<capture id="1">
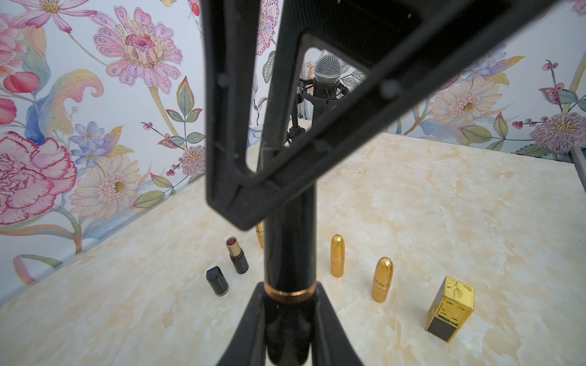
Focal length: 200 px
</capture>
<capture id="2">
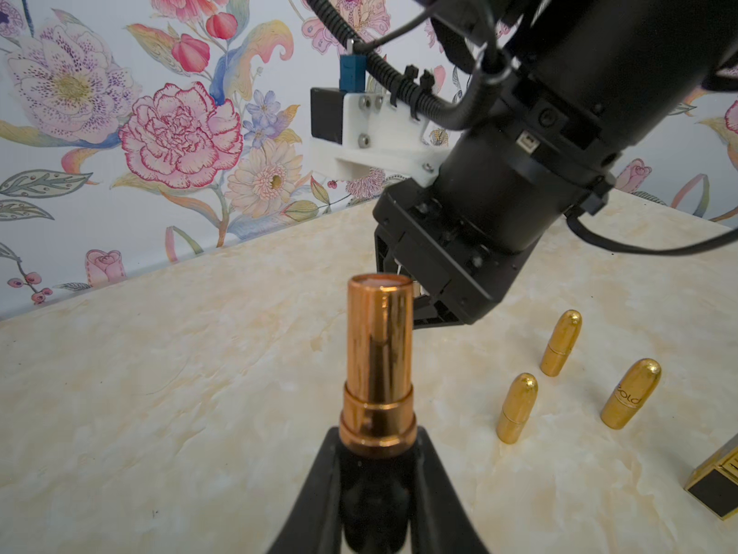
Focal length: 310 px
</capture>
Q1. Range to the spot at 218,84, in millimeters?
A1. 439

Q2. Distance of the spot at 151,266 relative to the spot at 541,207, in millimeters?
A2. 578

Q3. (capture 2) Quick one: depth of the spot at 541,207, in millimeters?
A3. 114

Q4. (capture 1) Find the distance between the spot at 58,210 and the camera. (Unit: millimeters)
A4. 387

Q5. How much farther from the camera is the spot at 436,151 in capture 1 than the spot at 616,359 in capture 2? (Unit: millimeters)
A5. 199

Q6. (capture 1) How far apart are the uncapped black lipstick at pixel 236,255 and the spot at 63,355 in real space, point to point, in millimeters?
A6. 243

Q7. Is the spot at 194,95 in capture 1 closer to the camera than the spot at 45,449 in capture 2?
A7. no

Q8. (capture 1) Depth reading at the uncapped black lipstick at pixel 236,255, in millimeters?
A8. 303

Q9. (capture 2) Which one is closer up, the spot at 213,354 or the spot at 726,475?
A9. spot at 726,475

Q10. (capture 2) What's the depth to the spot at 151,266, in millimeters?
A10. 515

